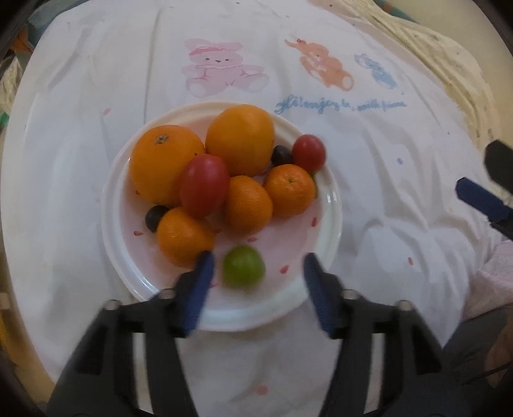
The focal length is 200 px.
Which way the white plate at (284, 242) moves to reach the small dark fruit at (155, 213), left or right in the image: left.
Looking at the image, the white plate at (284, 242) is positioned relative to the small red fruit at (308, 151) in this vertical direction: down.
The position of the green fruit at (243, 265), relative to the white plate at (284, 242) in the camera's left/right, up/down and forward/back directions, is 3.2 cm to the left, 0.9 cm down and 3.5 cm back.
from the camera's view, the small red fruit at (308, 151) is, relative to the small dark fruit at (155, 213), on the right.
